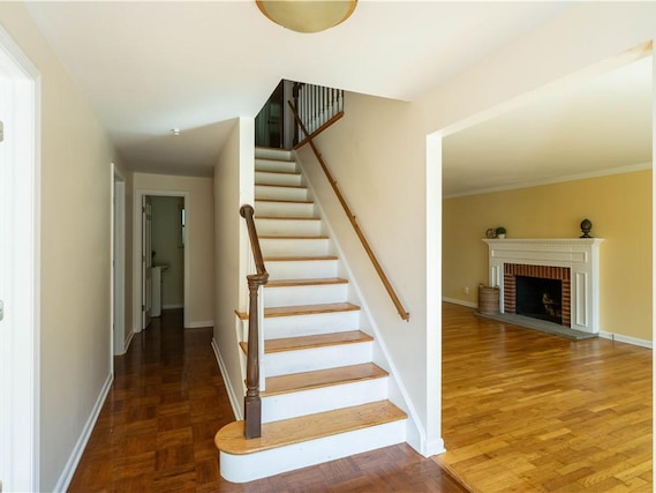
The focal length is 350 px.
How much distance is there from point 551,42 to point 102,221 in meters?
3.07

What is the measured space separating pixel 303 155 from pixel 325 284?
200 cm

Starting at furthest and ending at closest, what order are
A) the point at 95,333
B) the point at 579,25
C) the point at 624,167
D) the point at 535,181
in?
1. the point at 535,181
2. the point at 624,167
3. the point at 95,333
4. the point at 579,25

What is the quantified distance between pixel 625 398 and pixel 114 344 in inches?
193

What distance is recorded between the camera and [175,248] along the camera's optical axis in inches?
271

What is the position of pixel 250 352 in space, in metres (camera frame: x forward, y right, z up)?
(1.99, -0.44, -0.60)

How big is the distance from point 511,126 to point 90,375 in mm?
3643

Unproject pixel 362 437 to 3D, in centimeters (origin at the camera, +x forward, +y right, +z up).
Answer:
(212, 21, -115)

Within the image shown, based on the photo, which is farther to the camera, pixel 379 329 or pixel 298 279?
pixel 298 279

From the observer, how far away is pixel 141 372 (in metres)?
3.39

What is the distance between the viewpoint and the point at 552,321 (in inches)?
217

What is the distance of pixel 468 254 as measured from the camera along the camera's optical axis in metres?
6.77

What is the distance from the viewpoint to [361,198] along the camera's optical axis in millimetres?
2929

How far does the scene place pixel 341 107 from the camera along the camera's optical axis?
3.28 meters

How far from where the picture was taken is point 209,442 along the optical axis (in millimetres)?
2205

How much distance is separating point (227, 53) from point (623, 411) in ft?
11.7

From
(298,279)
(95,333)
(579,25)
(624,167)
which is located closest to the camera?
(579,25)

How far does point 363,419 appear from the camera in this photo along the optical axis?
2187 millimetres

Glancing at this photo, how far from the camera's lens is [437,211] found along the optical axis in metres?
2.10

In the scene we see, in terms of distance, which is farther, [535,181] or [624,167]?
[535,181]

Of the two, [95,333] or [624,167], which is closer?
[95,333]

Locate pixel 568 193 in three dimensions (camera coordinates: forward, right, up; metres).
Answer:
(5.03, 3.40, 0.75)

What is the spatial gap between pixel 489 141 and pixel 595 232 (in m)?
2.60
